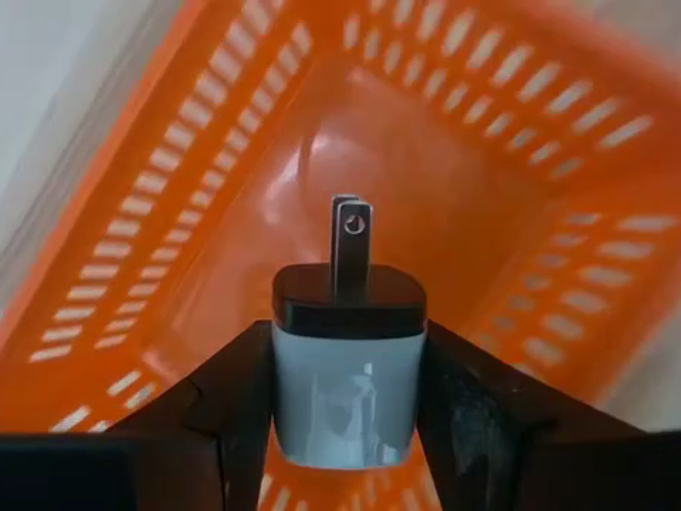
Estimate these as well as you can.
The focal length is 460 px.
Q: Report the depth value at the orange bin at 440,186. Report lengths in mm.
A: Somewhere near 144 millimeters.
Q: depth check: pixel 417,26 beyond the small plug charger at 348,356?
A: Yes.
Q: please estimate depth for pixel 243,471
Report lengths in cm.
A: The depth is 6.9 centimeters.
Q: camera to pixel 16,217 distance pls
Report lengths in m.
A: Around 0.159 meters.
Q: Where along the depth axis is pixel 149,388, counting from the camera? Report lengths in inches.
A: The depth is 5.9 inches.
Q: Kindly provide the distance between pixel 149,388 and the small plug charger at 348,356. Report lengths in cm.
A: My estimate is 9.6 centimeters.
